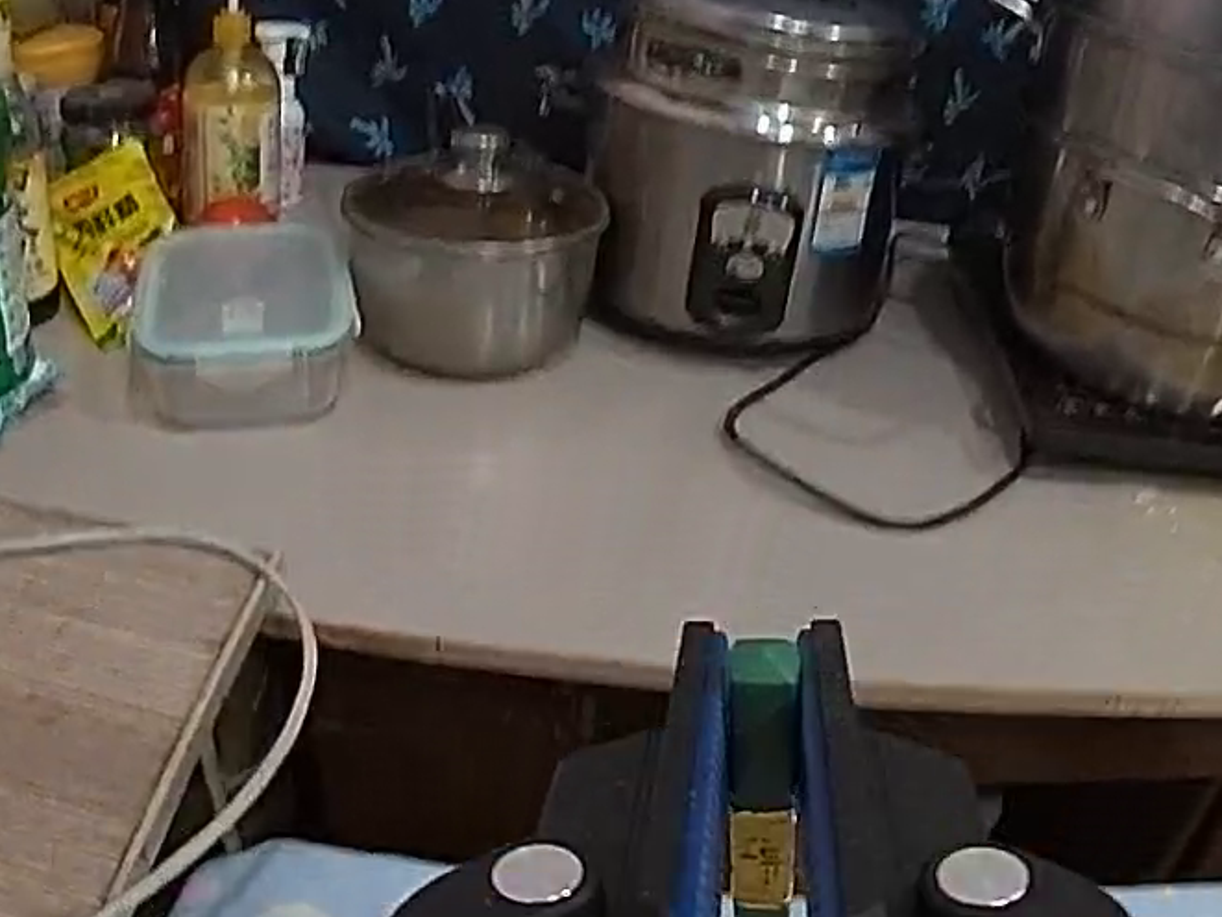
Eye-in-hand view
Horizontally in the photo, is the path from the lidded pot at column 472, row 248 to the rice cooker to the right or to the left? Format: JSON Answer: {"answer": "right"}
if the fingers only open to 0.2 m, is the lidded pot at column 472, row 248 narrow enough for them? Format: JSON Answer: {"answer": true}
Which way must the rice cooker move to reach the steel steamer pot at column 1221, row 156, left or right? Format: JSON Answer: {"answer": "right"}
